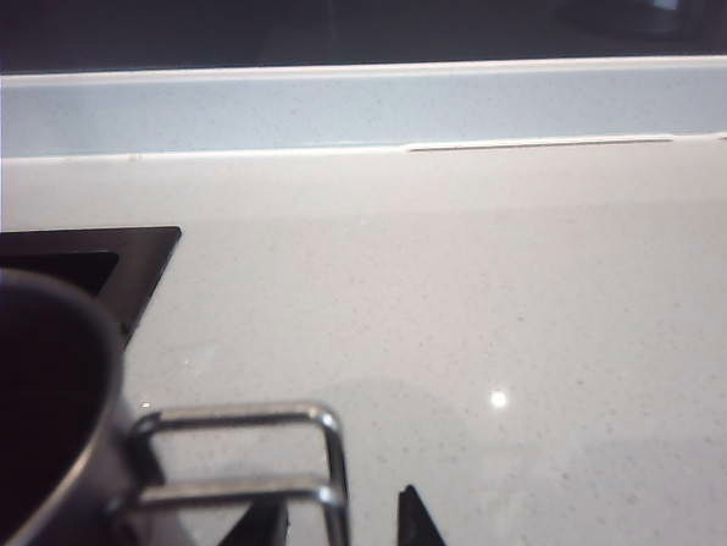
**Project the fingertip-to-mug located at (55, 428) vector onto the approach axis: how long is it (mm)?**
17 millimeters.

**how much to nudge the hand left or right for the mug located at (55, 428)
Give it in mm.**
Left 60 millimeters.

